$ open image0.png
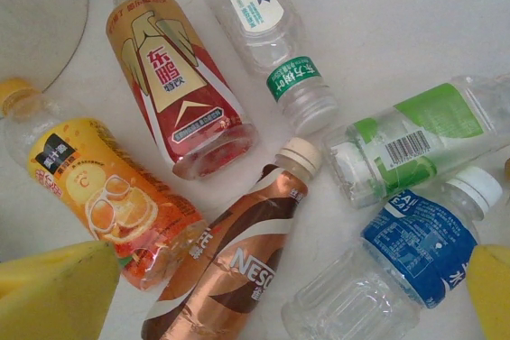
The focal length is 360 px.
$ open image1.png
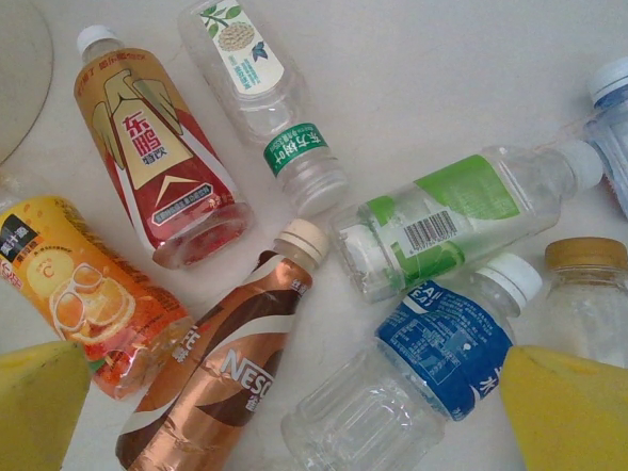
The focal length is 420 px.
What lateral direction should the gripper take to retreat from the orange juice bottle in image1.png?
right
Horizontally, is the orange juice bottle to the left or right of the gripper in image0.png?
left
